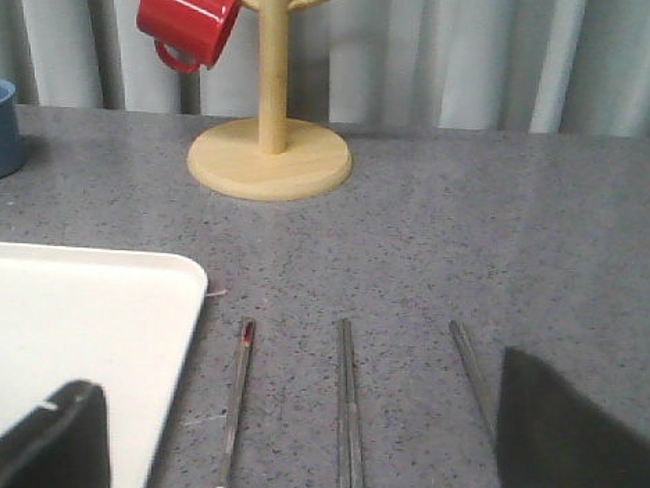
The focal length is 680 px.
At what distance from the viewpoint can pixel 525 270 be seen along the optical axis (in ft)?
1.636

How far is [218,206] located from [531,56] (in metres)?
0.349

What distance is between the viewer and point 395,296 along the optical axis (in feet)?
1.523

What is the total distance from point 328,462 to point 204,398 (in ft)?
0.258

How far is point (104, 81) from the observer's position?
724mm

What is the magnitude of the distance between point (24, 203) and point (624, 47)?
571 mm

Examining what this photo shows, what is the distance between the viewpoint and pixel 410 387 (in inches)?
15.54

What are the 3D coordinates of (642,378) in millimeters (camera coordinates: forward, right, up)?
(412, 185, -78)

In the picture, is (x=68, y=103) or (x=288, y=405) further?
(x=68, y=103)

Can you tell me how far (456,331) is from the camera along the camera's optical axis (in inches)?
17.17

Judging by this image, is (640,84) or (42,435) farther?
(640,84)

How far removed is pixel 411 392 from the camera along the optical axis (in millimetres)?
392

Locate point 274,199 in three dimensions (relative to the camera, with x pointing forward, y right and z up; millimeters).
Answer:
(563, -42, 37)

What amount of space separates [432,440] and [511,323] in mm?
117

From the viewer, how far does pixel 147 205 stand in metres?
0.547

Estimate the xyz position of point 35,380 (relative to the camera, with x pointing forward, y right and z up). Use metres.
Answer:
(0.380, -0.163, -0.076)

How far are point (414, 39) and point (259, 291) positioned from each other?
0.336 metres

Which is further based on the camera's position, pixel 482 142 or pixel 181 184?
pixel 482 142

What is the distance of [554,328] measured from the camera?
44.5 centimetres

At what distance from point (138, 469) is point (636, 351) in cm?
30.2

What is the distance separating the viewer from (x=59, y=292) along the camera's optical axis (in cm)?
44.5

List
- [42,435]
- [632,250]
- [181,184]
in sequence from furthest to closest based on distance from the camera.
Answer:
[181,184], [632,250], [42,435]

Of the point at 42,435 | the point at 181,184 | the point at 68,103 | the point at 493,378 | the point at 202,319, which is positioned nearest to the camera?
the point at 42,435
